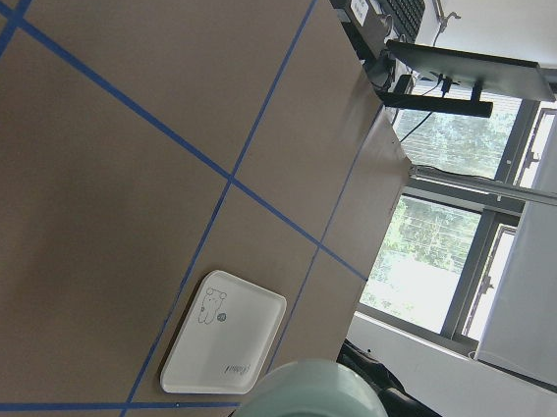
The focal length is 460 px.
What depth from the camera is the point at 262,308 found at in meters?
0.95

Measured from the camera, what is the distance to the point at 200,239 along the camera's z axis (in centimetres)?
75.1

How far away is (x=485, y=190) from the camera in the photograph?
53.44 inches

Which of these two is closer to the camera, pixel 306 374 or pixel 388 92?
pixel 306 374

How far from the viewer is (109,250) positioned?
2.001ft

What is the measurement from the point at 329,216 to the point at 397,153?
0.38 metres

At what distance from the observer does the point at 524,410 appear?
214.6 cm

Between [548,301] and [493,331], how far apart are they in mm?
306

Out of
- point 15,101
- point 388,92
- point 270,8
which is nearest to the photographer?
point 15,101

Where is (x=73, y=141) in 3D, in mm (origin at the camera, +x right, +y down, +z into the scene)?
(-239, -78, 530)

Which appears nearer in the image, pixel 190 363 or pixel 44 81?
pixel 44 81

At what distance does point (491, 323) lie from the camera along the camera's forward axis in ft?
7.83

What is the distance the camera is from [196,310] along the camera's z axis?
30.87 inches

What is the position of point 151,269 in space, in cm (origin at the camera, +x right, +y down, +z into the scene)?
(-19.0, 9.1, 68.0)

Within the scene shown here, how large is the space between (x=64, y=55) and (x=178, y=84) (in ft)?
0.54

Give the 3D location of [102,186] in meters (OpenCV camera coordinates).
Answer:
(-0.223, -0.027, 0.577)

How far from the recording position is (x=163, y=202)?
66.5 cm

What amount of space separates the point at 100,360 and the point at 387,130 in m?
0.92

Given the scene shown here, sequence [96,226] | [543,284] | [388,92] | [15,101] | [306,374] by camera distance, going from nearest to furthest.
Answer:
1. [306,374]
2. [15,101]
3. [96,226]
4. [388,92]
5. [543,284]

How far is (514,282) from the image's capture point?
239.6 cm

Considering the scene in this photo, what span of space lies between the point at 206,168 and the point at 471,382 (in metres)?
2.09

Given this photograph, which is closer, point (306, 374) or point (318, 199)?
point (306, 374)

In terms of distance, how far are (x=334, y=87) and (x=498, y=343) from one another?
1962mm
